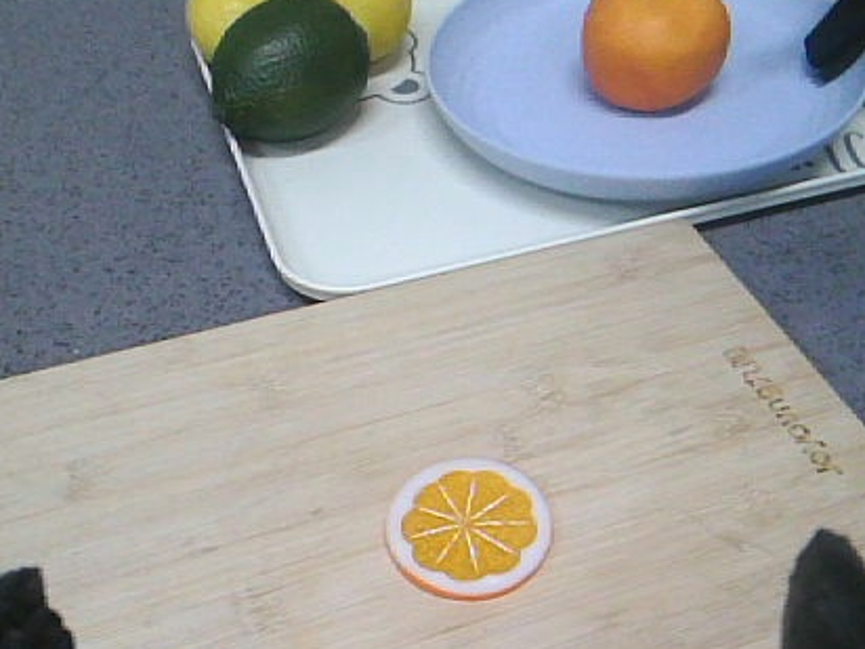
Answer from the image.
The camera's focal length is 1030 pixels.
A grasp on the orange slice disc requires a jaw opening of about 5.6 centimeters.
